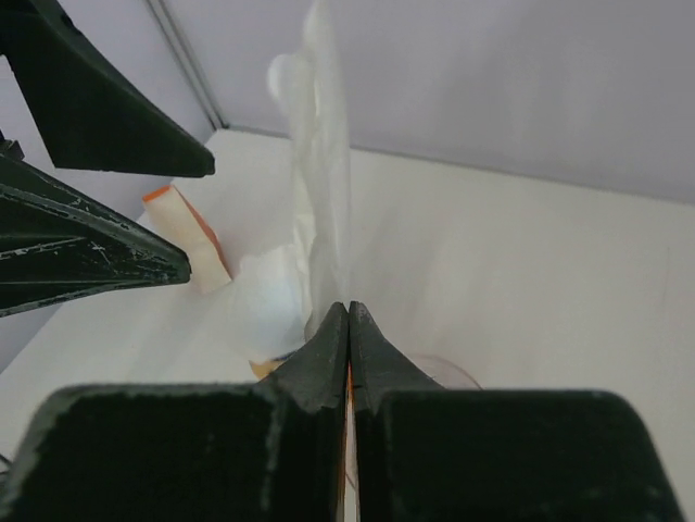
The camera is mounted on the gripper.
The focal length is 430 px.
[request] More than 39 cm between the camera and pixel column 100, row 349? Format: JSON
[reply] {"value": true}
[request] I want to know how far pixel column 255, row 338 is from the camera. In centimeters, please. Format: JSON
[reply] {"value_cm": 36.4}
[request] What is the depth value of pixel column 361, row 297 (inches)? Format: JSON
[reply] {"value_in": 24.6}
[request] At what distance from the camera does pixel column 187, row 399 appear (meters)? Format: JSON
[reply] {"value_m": 0.035}
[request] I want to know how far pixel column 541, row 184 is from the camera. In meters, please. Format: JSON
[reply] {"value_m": 0.689}
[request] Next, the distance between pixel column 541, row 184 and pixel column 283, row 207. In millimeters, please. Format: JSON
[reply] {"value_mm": 439}
